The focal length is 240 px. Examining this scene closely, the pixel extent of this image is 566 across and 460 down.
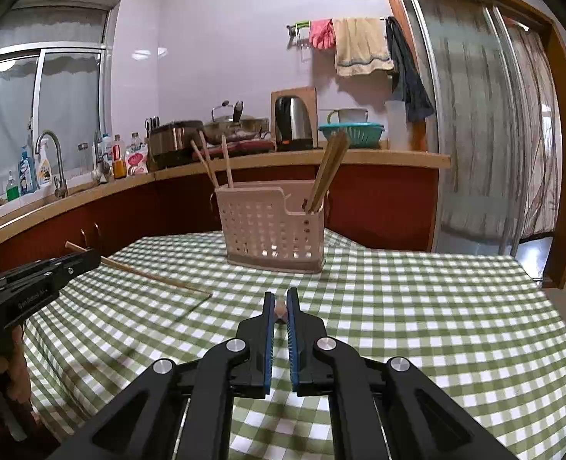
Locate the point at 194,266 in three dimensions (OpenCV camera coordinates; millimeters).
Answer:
(-177, 72, 447)

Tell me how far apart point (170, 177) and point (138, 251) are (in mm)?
458

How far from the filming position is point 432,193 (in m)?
0.593

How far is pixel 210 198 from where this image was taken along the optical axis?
859mm

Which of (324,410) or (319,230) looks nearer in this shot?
(324,410)

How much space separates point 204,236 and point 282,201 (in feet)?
1.188

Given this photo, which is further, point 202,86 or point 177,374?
point 202,86

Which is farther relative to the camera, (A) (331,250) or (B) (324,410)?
(A) (331,250)

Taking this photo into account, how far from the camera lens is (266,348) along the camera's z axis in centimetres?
7.9

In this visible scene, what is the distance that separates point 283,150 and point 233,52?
0.923 m

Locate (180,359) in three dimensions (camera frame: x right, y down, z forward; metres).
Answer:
(-0.117, 0.146, 0.221)

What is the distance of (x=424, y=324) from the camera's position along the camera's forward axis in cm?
23.9

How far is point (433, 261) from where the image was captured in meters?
0.379

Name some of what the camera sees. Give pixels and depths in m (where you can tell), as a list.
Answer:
- beige perforated utensil holder (275, 230): 0.381 m
- glass door (489, 134)

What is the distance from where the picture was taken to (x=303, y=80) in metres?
1.101

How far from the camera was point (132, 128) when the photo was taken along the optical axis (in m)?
1.289

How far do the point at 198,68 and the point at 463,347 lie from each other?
181.6 centimetres

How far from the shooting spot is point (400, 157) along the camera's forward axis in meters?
0.578
